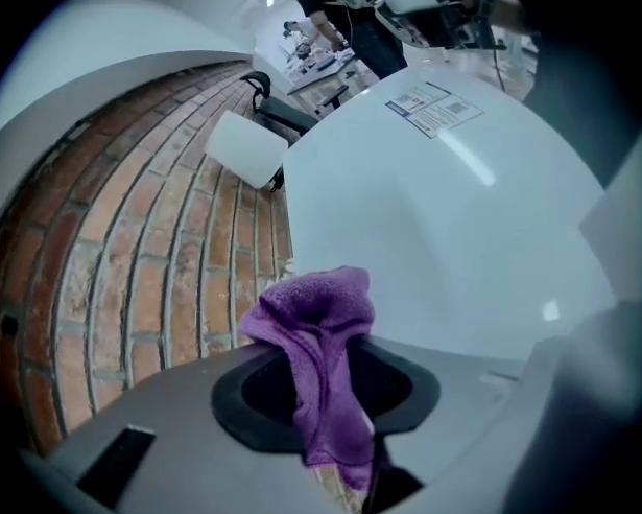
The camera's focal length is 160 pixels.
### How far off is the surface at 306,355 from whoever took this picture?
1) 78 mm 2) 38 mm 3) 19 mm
1

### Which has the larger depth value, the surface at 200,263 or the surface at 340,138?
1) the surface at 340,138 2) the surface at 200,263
2

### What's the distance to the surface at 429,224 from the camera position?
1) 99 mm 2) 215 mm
1

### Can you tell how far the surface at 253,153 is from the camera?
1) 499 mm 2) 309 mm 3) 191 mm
2

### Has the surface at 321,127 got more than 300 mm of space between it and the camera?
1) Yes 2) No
2

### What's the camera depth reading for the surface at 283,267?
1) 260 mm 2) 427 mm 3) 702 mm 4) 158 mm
2

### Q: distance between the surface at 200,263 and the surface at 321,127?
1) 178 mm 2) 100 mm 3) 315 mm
3

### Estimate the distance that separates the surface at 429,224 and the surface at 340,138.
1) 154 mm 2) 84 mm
1

